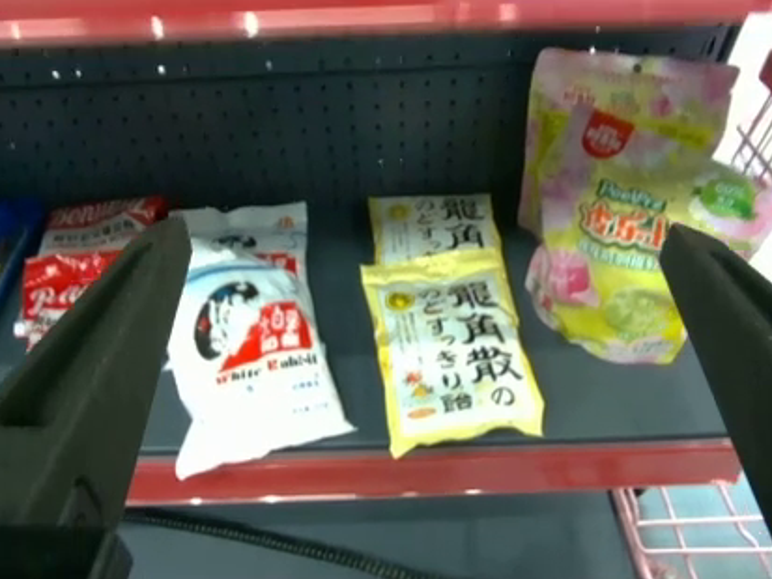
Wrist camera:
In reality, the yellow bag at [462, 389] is 0.105 m wide.
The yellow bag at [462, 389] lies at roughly 0.434 m from the camera.
